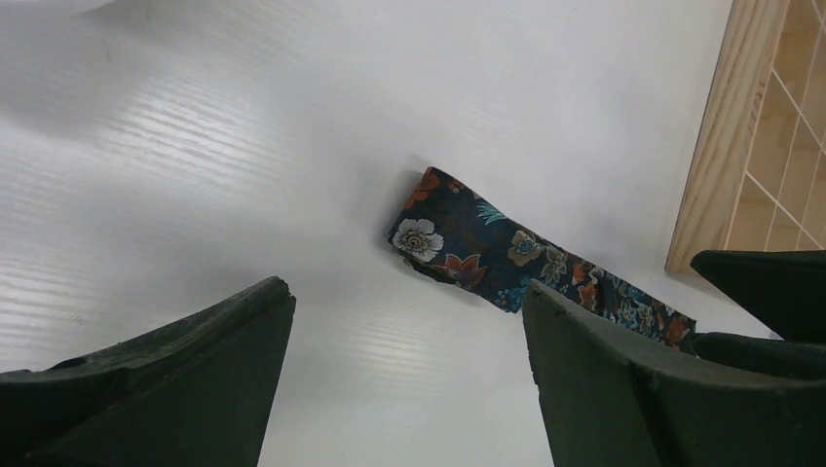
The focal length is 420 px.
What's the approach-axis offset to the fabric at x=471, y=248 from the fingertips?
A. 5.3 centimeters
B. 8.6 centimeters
A
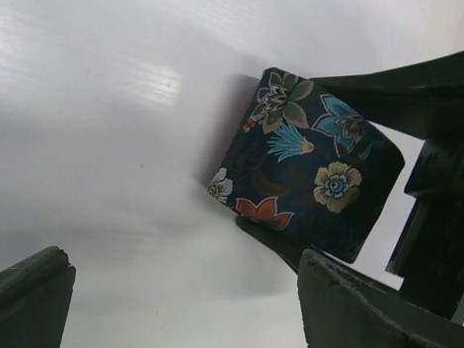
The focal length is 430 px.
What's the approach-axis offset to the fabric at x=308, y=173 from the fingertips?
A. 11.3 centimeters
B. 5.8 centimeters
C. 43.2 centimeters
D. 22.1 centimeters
B
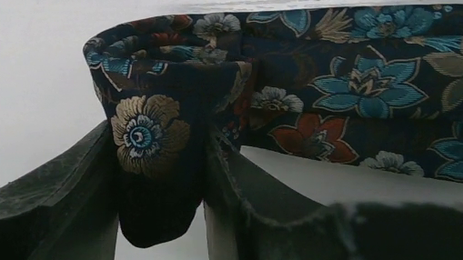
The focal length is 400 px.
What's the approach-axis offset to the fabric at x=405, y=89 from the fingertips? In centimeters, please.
1.6 centimeters
